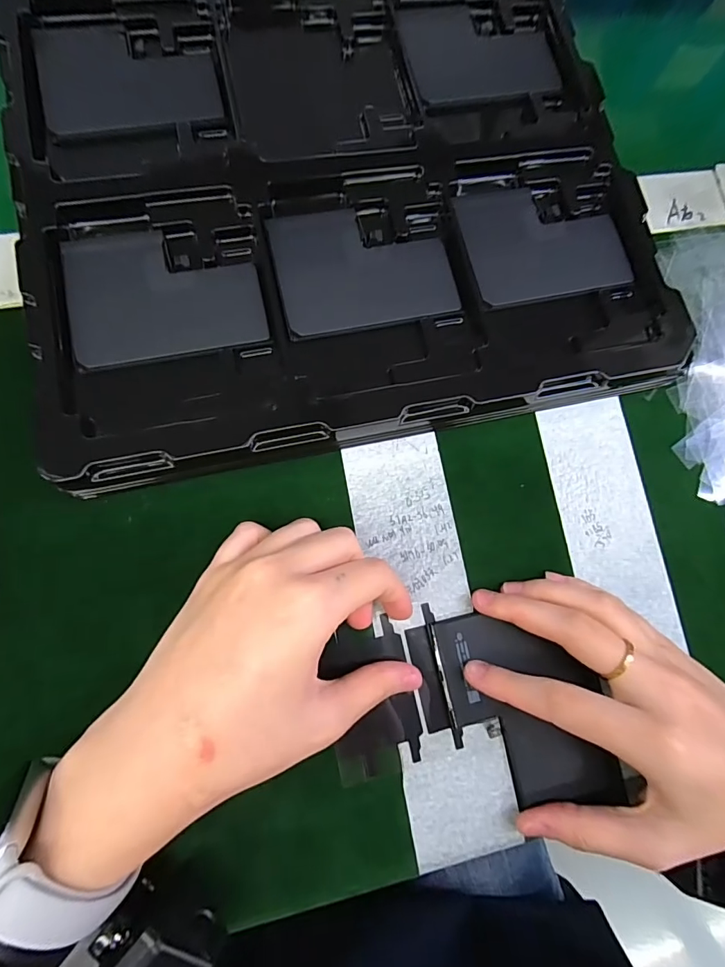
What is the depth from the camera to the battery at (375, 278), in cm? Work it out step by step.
Opposite edges: (277, 282), (446, 252)
Physical size across the view ≈ 8.9 cm
Size in the image = √((446 − 277)² + (282 − 252)²) = 172 px
Focal length ≈ 460 px
Depth = focal length × physical size / size in the image = 460 × 8.9 / 172 = 23.8 cm
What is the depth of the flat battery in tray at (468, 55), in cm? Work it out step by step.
Opposite edges: (404, 61), (547, 43)
Physical size across the view ≈ 8.7 cm
Size in the image = √((547 − 404)² + (61 − 43)²) = 144 px
Depth = focal length × physical size / size in the image = 460 × 8.7 / 144 = 27.8 cm
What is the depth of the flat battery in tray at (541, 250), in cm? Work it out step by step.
Opposite edges: (465, 249), (624, 249)
Physical size across the view ≈ 8.7 cm
Size in the image = 624 − 465 = 159 px
Depth = focal length × physical size / size in the image = 460 × 8.7 / 159 = 25.2 cm
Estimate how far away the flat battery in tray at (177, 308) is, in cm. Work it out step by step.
Opposite edges: (66, 300), (263, 300)
Physical size across the view ≈ 9.7 cm
Size in the image = 263 − 66 = 197 px
Depth = focal length × physical size / size in the image = 460 × 9.7 / 197 = 22.6 cm
